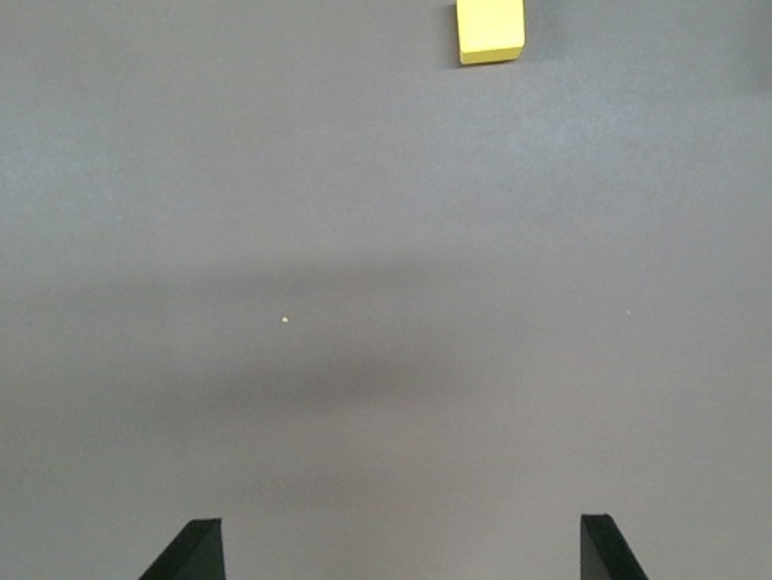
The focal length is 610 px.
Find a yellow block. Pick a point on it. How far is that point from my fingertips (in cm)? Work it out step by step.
Where the fingertips would meet: pixel (402, 527), depth ≈ 16.4 cm
Yellow block: pixel (489, 7), depth ≈ 45.5 cm
Ahead = object depth − fingertip depth = 45.5 − 16.4 = 29.1 cm
Right of the fingertips ≈ 4.6 cm
Down from the fingertips ≈ -28.6 cm
Total distance = √(ahead² + right² + down²) = √(29.1² + 4.6² + (-28.6)²) = 41.1 cm
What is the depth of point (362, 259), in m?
0.542
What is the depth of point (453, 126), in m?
0.516
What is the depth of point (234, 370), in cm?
56.7
